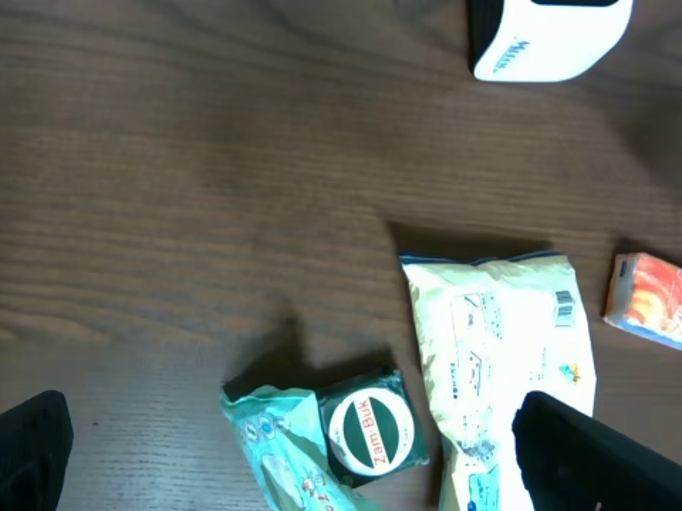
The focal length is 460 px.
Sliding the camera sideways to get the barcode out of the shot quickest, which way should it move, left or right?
left
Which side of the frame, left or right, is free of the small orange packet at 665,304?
left
